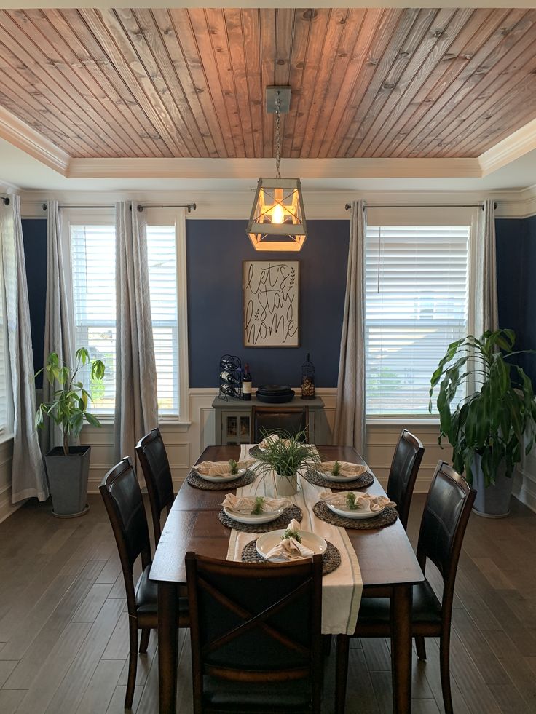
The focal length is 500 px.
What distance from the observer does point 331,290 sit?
4.34 metres

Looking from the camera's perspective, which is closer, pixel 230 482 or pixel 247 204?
pixel 230 482

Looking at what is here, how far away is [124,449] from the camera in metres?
4.20

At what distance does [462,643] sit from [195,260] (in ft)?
10.8

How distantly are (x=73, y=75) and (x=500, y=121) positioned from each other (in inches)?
92.0

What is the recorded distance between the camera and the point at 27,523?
12.4 ft

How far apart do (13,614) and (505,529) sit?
323cm

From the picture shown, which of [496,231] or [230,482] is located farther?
[496,231]

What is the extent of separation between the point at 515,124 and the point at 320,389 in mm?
2406

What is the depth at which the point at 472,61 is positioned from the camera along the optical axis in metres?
2.17

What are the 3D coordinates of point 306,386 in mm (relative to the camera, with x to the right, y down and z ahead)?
(319, 249, 4191)

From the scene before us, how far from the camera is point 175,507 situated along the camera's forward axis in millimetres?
2191

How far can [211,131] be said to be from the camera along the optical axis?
310 centimetres

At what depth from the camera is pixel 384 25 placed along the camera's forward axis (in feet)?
6.17

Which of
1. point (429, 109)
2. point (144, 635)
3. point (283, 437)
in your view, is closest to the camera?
point (144, 635)

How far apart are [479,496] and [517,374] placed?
1.17 m

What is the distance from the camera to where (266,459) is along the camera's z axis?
7.51 ft

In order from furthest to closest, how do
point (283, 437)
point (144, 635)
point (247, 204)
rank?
point (247, 204)
point (283, 437)
point (144, 635)

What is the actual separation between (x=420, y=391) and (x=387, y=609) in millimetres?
2756

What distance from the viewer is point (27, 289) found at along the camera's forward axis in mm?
4012

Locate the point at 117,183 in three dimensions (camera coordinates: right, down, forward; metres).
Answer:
(-1.18, -1.36, 3.93)

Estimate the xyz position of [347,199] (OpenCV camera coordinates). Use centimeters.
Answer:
(67, -134, 425)

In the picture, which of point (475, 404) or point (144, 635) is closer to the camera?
point (144, 635)
